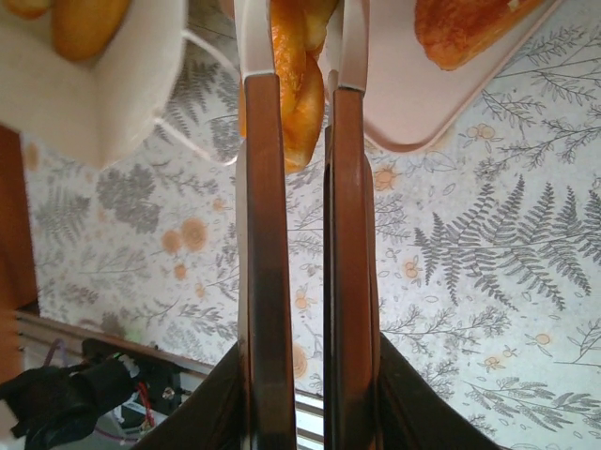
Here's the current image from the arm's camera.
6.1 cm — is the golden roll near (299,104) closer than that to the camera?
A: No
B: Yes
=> A
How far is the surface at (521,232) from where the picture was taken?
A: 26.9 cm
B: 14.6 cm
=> A
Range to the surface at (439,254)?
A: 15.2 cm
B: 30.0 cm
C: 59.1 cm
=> B
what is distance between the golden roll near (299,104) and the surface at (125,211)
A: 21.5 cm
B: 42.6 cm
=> B
